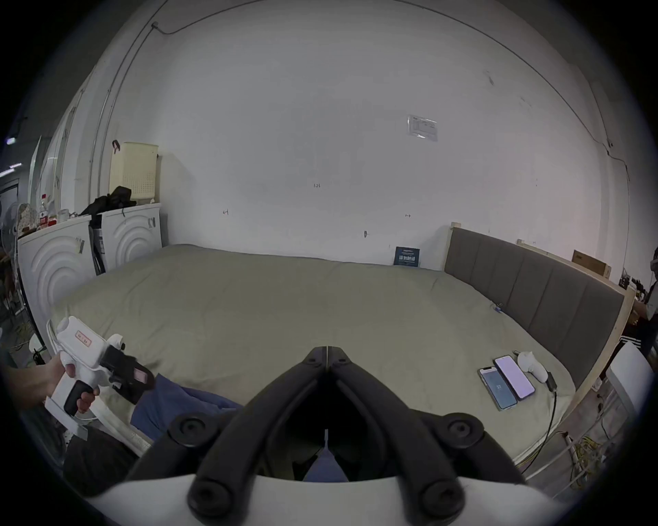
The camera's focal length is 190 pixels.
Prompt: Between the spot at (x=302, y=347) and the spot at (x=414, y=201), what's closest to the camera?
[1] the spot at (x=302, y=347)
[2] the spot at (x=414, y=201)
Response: 1

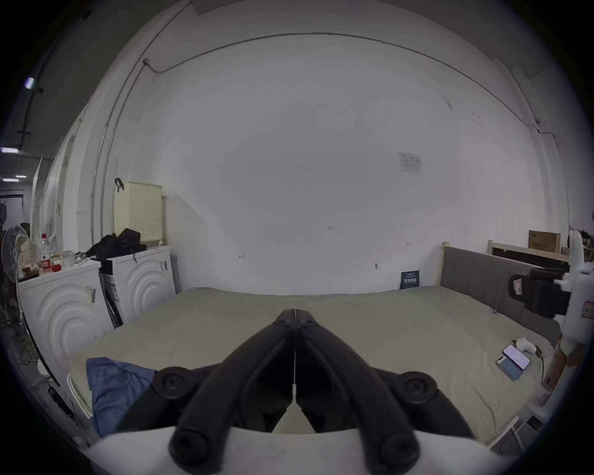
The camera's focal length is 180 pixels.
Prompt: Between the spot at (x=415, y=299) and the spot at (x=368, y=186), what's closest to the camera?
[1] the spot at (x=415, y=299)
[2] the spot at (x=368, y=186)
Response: 1

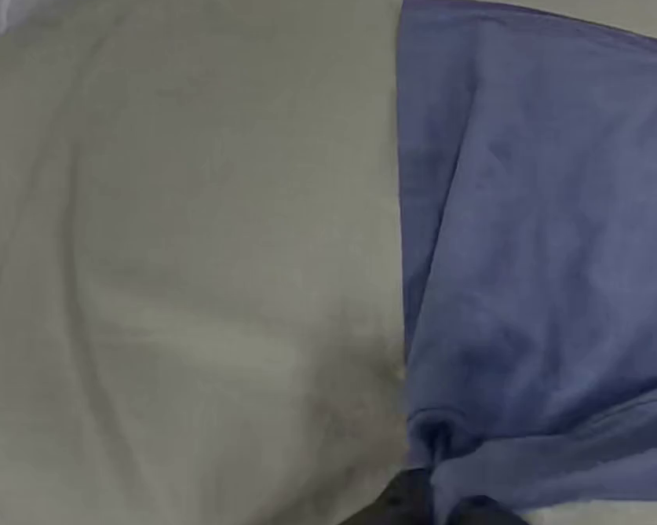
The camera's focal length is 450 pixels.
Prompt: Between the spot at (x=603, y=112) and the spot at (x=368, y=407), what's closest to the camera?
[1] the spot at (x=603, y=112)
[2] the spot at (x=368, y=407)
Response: 2

